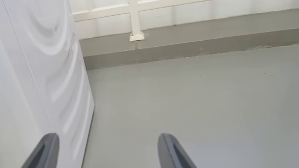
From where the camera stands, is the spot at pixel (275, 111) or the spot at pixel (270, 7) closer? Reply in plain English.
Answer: Between the spot at pixel (275, 111) and the spot at pixel (270, 7), the one closer to the camera is the spot at pixel (275, 111).
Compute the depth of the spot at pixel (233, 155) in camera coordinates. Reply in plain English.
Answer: The spot at pixel (233, 155) appears at a camera distance of 60.3 centimetres.
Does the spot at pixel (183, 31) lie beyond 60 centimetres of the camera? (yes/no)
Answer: yes
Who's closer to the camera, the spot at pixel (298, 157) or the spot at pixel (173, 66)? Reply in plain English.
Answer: For the spot at pixel (298, 157) versus the spot at pixel (173, 66), closer to the camera is the spot at pixel (298, 157).
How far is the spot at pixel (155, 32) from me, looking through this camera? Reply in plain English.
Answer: The camera's distance to the spot at pixel (155, 32) comes out to 118.7 centimetres.
